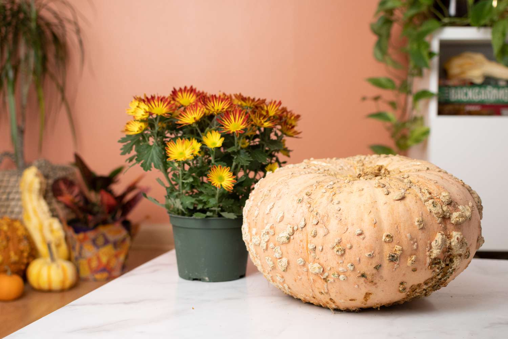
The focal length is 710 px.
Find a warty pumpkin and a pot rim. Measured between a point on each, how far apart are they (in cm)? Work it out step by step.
Warty pumpkin: at (361, 230), depth ≈ 92.4 cm
Pot rim: at (205, 222), depth ≈ 113.3 cm
Offset across the image ≈ 21.9 cm
Depth offset = 113.3 - 92.4 = 20.9 cm
Distance = sqrt(offset across the image^2 + depth offset^2) = sqrt(21.9^2 + 20.9^2) = 30.3 cm
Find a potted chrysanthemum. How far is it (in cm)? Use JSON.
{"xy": [208, 168], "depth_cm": 113.2}
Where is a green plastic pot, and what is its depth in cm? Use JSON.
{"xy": [209, 248], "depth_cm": 114.1}
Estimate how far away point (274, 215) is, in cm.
98.3
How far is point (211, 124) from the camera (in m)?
1.12
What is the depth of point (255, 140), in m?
1.18
